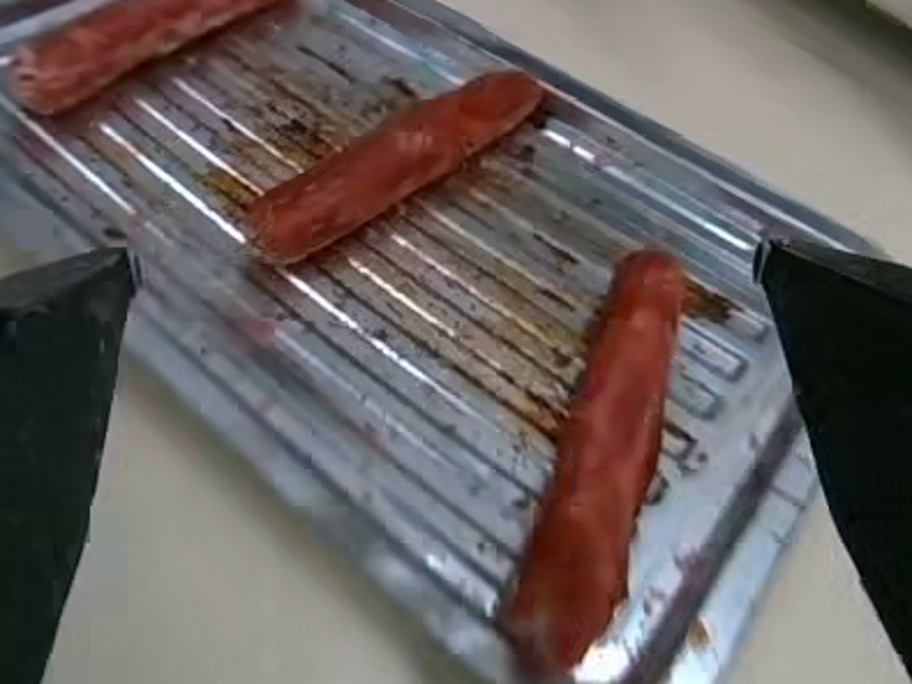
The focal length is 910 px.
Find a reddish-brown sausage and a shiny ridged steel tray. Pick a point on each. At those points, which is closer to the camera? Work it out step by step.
Reddish-brown sausage: pixel (435, 135), depth ≈ 21.9 cm
Shiny ridged steel tray: pixel (389, 377), depth ≈ 19.0 cm
Comparison: 19.0 < 21.9
Closer: shiny ridged steel tray
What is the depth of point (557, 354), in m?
0.197
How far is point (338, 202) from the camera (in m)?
0.203
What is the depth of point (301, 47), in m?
0.261
